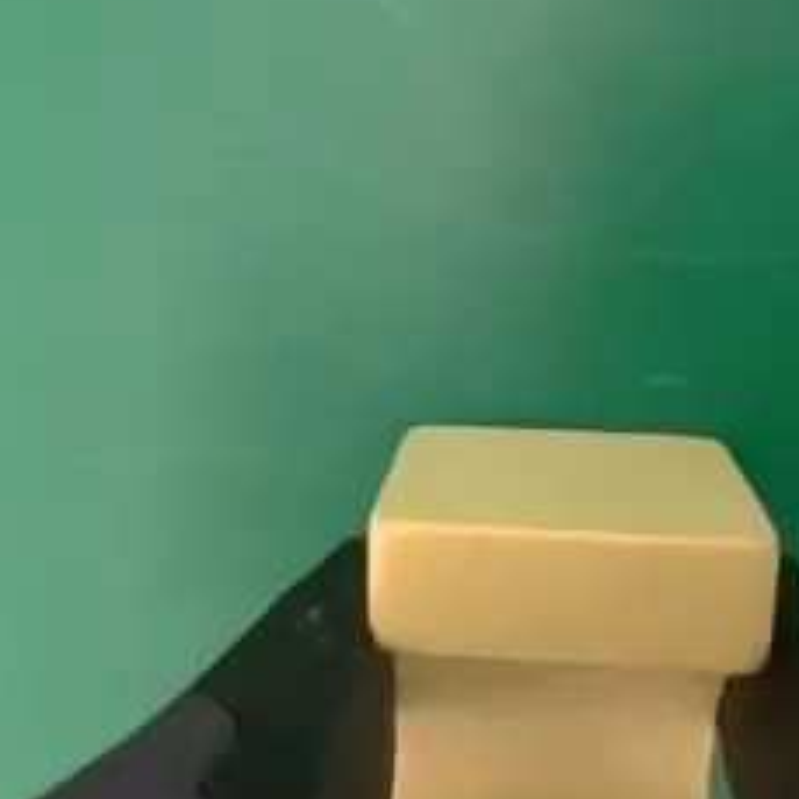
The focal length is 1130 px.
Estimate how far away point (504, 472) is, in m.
0.094
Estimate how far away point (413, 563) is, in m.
0.084
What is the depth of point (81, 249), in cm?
10.4
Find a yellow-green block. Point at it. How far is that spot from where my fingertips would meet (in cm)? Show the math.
Where the fingertips would meet: at (550, 613), depth: about 11.0 cm
Yellow-green block: at (573, 563), depth: about 8.2 cm
Forward = object depth - fingertip depth = 8.2 - 11.0 = -2.8 cm
Right of the fingertips: about -0.1 cm
Down from the fingertips: about -0.8 cm
Distance = sqrt(forward^2 + right^2 + down^2) = sqrt((-2.8)^2 + (-0.1)^2 + (-0.8)^2) = 2.9 cm
